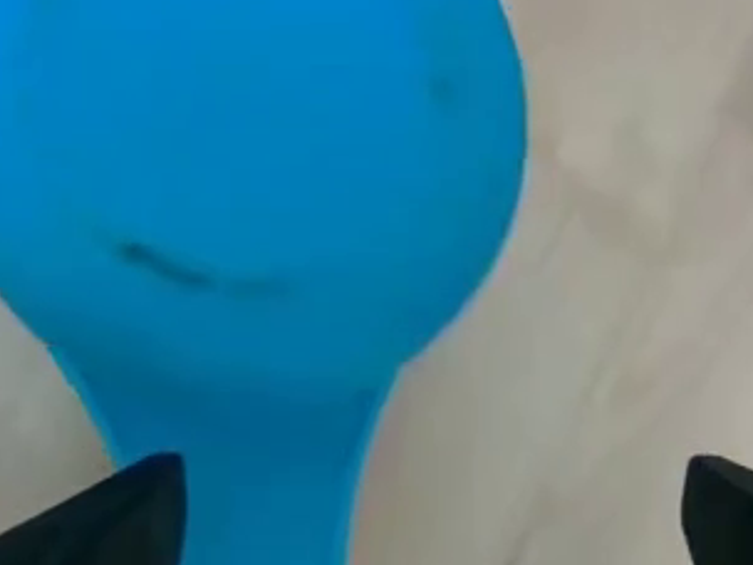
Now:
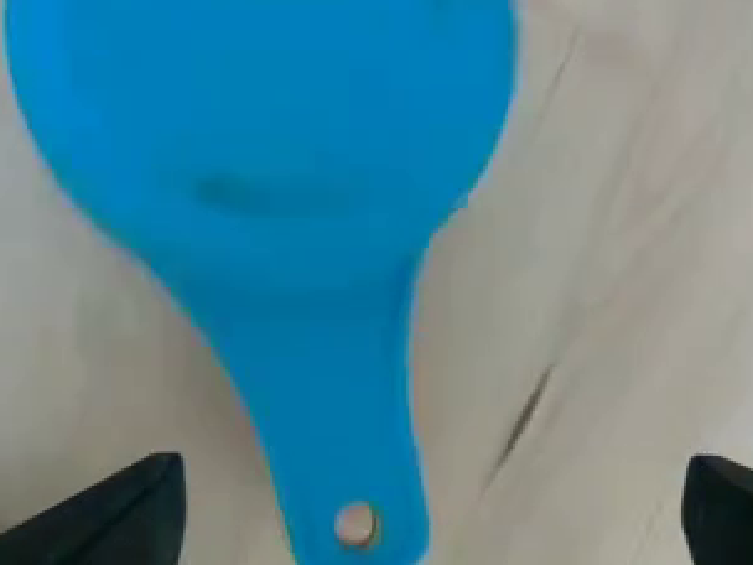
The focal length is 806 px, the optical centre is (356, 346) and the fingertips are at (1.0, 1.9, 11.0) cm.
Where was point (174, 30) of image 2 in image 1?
[135, 66]
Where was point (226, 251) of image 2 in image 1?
[147, 337]
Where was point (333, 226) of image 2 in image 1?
[282, 329]
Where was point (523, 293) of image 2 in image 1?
[490, 471]
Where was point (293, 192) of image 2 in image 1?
[242, 278]
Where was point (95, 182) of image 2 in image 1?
[8, 234]
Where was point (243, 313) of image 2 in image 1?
[163, 419]
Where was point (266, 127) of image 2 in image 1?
[222, 195]
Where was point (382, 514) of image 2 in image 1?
out of view
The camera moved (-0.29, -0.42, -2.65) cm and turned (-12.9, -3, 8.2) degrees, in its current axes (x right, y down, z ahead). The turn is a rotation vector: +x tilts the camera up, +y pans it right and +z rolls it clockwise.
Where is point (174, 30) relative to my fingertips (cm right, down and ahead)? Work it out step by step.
Match in image 1: (135, 66)
Lens distortion: small
Without the rotation = (135, 66) rotated by (12.9, 3, -8.2) degrees = (104, -115)
Disparity in y = -115 - 30 = -145 px
Pixels from centre = -115 - 346 = -461 px
Depth = (focal length * move down - pixels from centre * move ahead) / disparity = (806 * (-0.42) - (-461) * (-2.65)) / (-145) = (-338.52 - 1221.65) / (-145) = -1560.17 / (-145) = 10.8 cm
Right of the camera = (x - centre x) * depth / focal length = (174 - 356) * 10.8 / 806 = -2.4 cm
Down from the camera = (y - centre y) * depth / focal length = (30 - 346) * 10.8 / 806 = -4.2 cm
Offset = (right, down, depth) - fingertips = (-2.4, -4.2, 10.8) - (1.0, 1.9, 11.0) = (-3.4, -6.1, -0.2) cm
Between the fingers? no
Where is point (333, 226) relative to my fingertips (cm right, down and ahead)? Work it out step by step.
Match in image 1: (282, 329)
Lens distortion: small
Without the rotation = (282, 329) rotated by (12.9, 3, -8.2) degrees = (308, 153)
Disparity in y = 153 - 226 = -73 px
Pixels from centre = 153 - 346 = -193 px
Depth = (focal length * move down - pixels from centre * move ahead) / disparity = (806 * (-0.42) - (-193) * (-2.65)) / (-73) = (-338.52 - 511.45) / (-73) = -849.97 / (-73) = 11.6 cm
Right of the camera = (x - centre x) * depth / focal length = (333 - 356) * 11.6 / 806 = -0.3 cm
Down from the camera = (y - centre y) * depth / focal length = (226 - 346) * 11.6 / 806 = -1.7 cm
Offset = (right, down, depth) - fingertips = (-0.3, -1.7, 11.6) - (1.0, 1.9, 11.0) = (-1.3, -3.6, 0.6) cm
Between the fingers? no
